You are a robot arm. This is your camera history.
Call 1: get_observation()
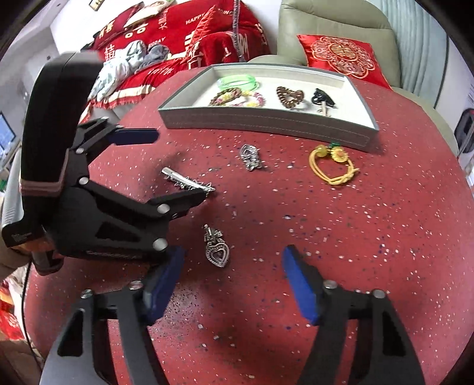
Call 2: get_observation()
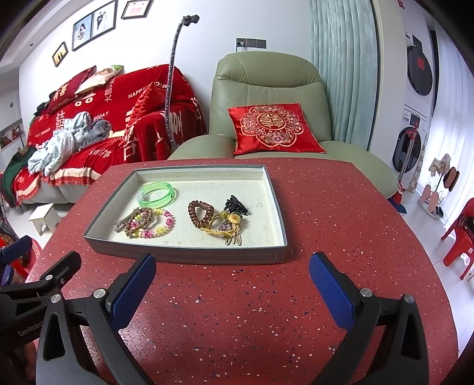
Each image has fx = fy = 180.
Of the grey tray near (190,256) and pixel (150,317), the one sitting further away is the grey tray near (190,256).
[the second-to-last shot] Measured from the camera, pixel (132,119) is 12.2 in away.
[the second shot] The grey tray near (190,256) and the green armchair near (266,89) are 43.6 in apart.
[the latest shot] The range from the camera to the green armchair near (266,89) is 37.9 in.
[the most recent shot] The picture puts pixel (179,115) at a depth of 40.5 in.
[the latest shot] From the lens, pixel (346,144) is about 31.6 in away.
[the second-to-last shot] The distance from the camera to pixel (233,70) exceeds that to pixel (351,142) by 5.7 in.
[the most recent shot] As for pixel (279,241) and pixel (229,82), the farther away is pixel (229,82).
